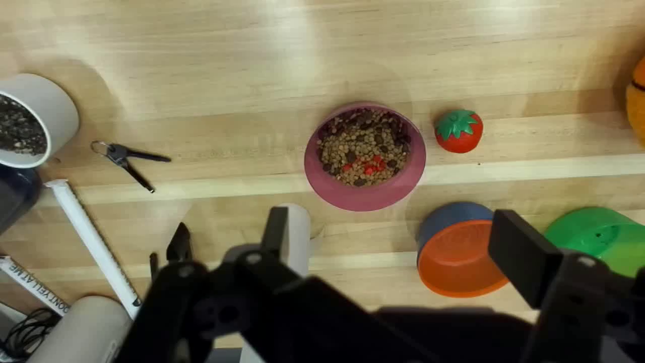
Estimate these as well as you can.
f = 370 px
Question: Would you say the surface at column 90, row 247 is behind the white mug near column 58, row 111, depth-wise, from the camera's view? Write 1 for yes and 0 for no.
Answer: 1

